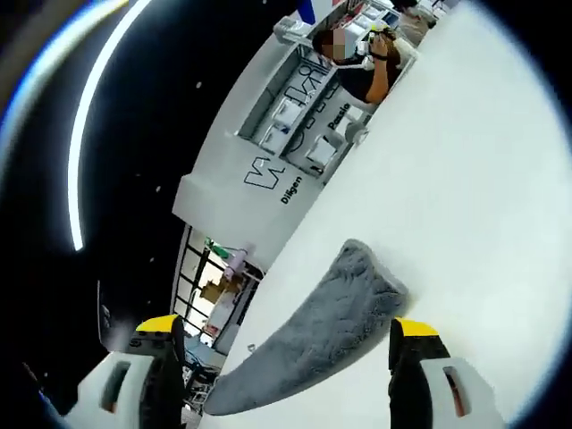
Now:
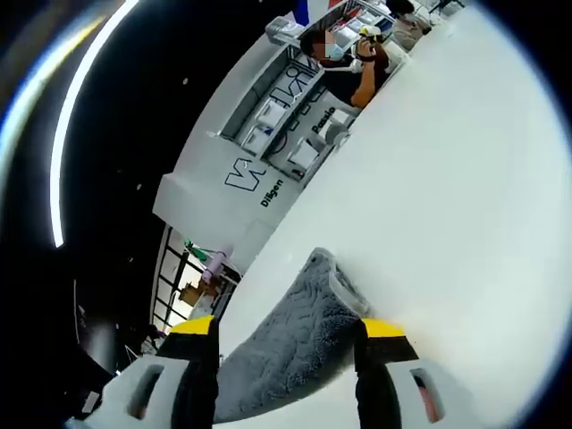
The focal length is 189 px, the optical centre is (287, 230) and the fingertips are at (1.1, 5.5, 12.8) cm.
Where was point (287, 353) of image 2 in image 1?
[328, 331]
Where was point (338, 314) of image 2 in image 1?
[385, 291]
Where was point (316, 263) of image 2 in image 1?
[349, 252]
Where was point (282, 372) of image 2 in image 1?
[324, 348]
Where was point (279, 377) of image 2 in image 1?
[322, 353]
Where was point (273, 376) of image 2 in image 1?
[315, 353]
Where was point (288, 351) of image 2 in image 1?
[329, 329]
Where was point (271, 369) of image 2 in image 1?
[313, 347]
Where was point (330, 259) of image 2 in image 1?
[363, 248]
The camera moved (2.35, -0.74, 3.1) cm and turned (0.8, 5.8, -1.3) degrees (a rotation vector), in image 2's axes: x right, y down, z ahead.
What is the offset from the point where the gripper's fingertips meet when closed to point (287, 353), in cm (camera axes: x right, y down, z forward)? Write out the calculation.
In image 1: (328, 331)
Lens distortion: too large to triangulate
Depth ≈ 15.6 cm
Right of the camera ≈ 0.0 cm
Down from the camera ≈ 12.0 cm
Offset = (right, down, depth) - fingertips = (0.0, 12.0, 15.6) - (1.1, 5.5, 12.8) = (-1.1, 6.5, 2.8) cm
Between the fingers? no
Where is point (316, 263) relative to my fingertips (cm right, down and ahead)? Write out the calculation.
In image 1: (349, 252)
Lens distortion: too large to triangulate
Depth ≈ 21.7 cm
Right of the camera ≈ 3.5 cm
Down from the camera ≈ 3.8 cm
Offset = (right, down, depth) - fingertips = (3.5, 3.8, 21.7) - (1.1, 5.5, 12.8) = (2.4, -1.7, 8.9) cm
Between the fingers? no
